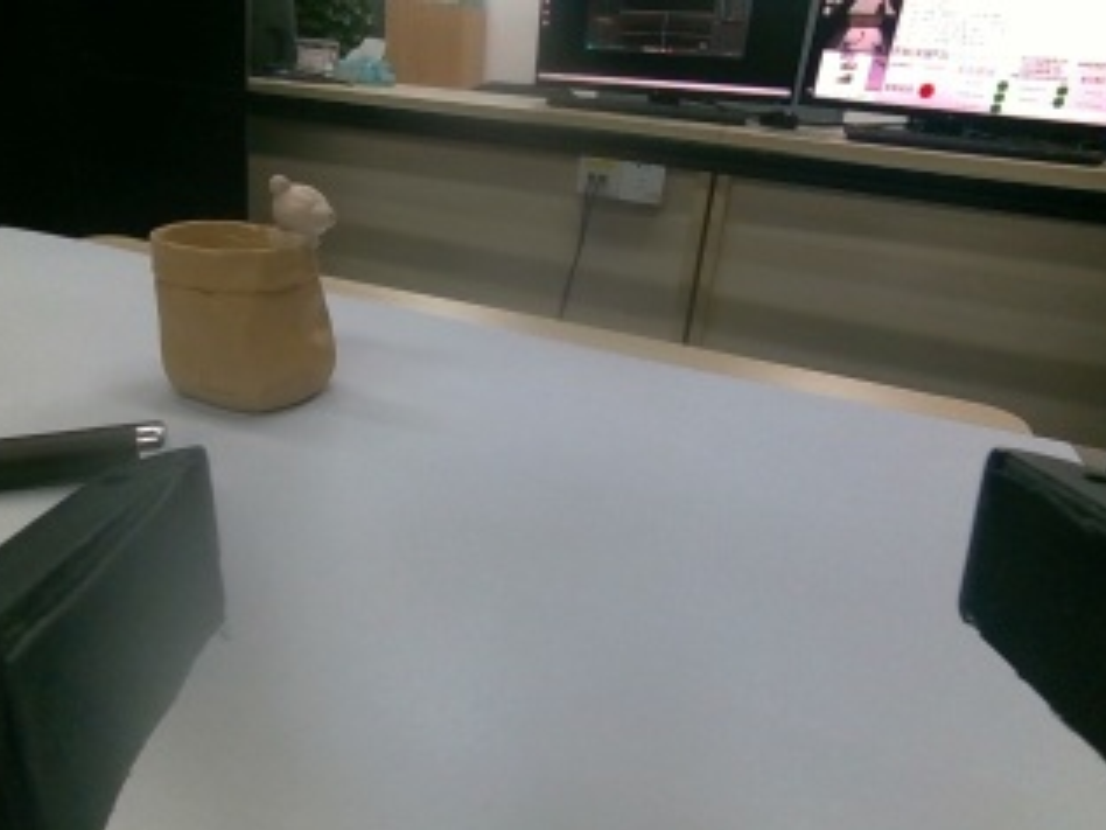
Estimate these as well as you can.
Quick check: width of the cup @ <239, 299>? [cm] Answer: It's about 7.8 cm across.
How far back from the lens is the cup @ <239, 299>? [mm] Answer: It's about 343 mm away.
